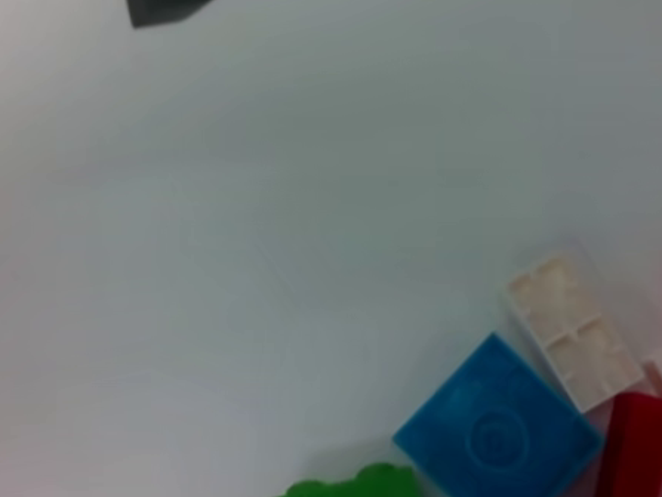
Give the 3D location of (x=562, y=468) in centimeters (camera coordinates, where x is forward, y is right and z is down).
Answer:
(18.9, 4.8, 4.6)

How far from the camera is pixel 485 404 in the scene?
0.19m

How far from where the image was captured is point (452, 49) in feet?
0.72

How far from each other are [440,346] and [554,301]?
2.8 centimetres

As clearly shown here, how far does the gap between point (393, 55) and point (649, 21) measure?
63 millimetres

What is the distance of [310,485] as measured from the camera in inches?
7.64

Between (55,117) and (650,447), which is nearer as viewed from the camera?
(650,447)

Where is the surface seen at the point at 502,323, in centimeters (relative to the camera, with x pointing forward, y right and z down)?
(20.6, 4.0, 1.7)

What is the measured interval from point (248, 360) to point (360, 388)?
0.03m

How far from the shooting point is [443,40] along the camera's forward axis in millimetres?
220

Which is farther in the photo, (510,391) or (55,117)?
(55,117)

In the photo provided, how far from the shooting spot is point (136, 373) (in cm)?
21.1

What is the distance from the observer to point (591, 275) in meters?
0.21

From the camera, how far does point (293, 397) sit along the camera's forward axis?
0.679 feet

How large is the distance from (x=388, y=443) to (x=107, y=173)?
0.09 m

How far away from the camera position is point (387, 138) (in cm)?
21.7

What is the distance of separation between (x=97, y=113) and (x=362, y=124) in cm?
6.6

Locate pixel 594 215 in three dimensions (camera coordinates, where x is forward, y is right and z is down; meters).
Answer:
(0.209, 0.062, -0.008)

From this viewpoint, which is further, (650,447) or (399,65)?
(399,65)

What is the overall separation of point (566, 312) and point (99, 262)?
110 millimetres

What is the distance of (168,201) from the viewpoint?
0.716 feet
